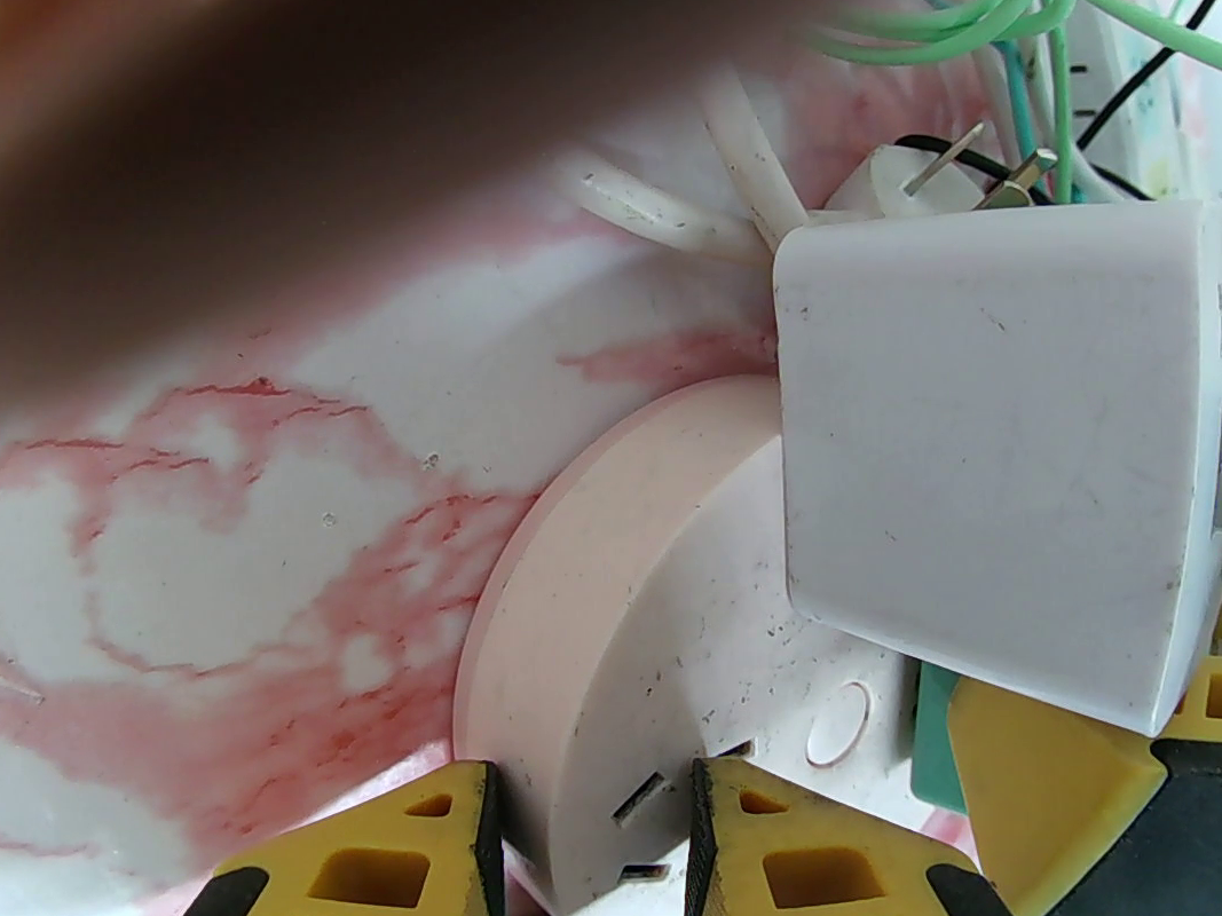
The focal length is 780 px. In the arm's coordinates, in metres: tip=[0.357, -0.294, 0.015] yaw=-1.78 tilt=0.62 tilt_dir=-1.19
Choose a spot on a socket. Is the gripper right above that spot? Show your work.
Socket: at (611, 579)
Where the gripper would land: (546, 768)
Error right in the image ≈ 0.007 m
Error up in the image ≈ 0.027 m
Image right, in the arm's axes = (cos(yaw), sin(yaw)) = (cos(-1.78), sin(-1.78)) = (-0.208, -0.978)
Image up, in the arm's axes = (-sin(yaw), cos(yaw)) = (0.978, -0.208)
Move = error right × image right + error up × image up = 0.007 × (-0.208, -0.978) + 0.027 × (0.978, -0.208) = (0.025, -0.012) m
New position = tip + move = (0.357, -0.294) + (0.025, -0.012) = (0.382, -0.306) m
Length of the move = √(0.025² + (-0.012)²) = 0.028 m
Lined up (within 0.02 m)? 0.028 ≥ 0.02, so no
